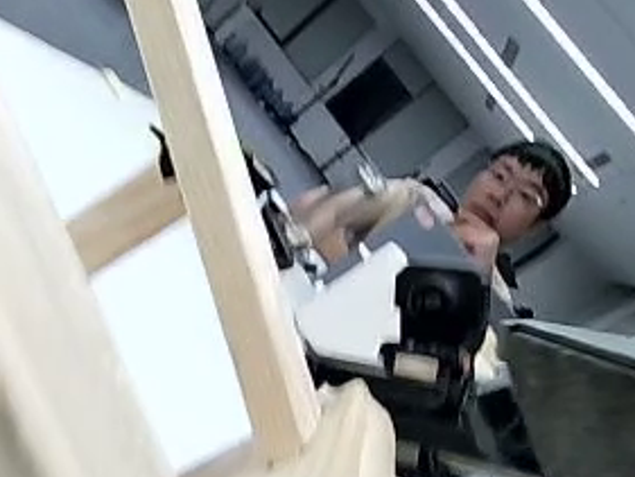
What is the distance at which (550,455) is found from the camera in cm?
8.7

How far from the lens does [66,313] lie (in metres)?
0.096

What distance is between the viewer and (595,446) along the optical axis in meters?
0.077

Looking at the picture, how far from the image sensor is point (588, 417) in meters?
0.079

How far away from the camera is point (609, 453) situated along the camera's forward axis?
74 mm
